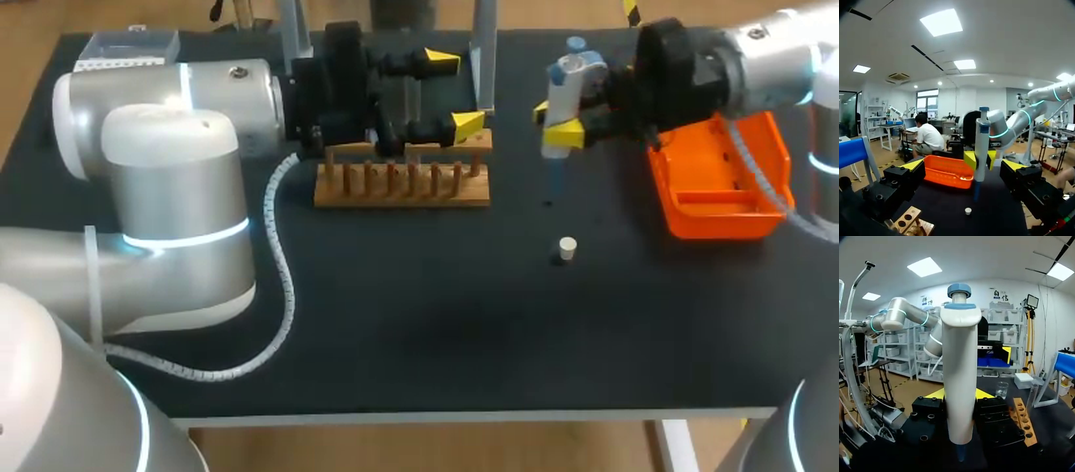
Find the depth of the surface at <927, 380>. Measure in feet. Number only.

8.2

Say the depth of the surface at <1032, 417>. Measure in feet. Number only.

0.9

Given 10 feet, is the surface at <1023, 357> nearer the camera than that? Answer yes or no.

yes

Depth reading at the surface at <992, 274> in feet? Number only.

6.1

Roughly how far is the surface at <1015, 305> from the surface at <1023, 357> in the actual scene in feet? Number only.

4.2

